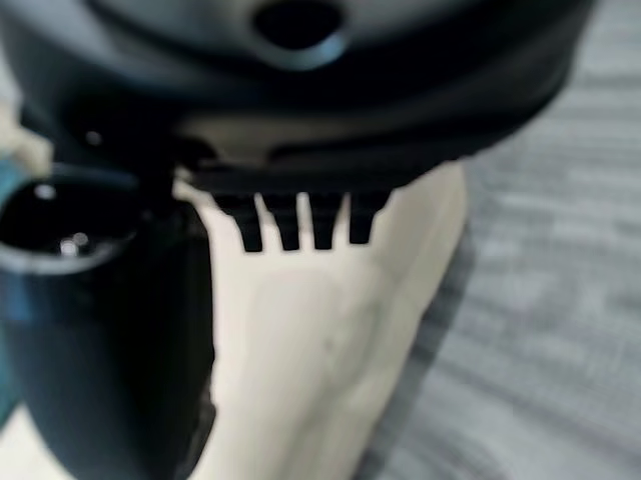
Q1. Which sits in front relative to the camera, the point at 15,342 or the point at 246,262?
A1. The closer one is the point at 15,342.

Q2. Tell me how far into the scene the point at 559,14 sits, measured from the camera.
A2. 4.5 cm, roughly.

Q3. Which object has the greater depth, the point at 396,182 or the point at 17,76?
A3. That would be the point at 396,182.

